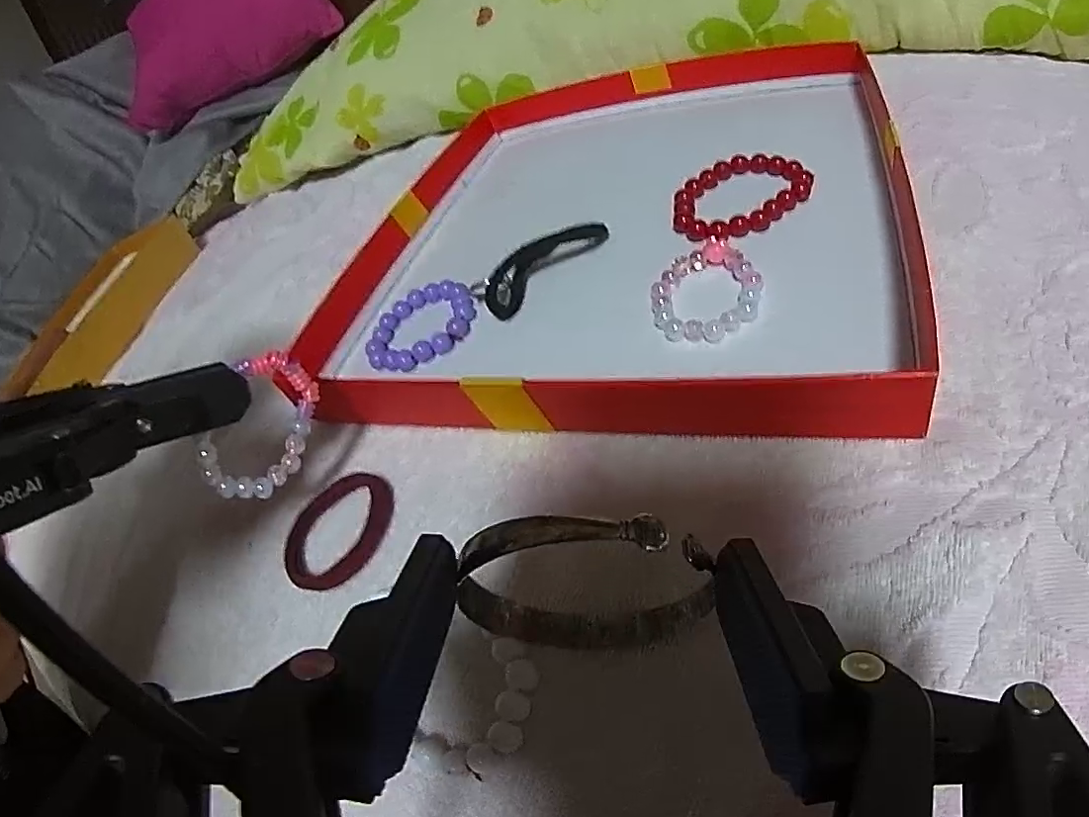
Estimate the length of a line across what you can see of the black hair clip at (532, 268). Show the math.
Real span ≈ 6.0 cm
Edges: (486, 306), (588, 223)
Apparent span = √((588 - 486)² + (306 - 223)²) = 132 px
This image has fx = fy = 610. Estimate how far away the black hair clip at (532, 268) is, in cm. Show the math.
Distance = focal length · real span / apparent span = 610 · 6.0 / 132 = 27.7 cm
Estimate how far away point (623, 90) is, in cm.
36.7
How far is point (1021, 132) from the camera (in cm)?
24.5
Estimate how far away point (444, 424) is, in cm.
23.3
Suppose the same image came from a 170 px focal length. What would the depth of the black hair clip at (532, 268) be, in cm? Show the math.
Distance = focal length · real span / apparent span = 170 · 6.0 / 132 = 7.7 cm
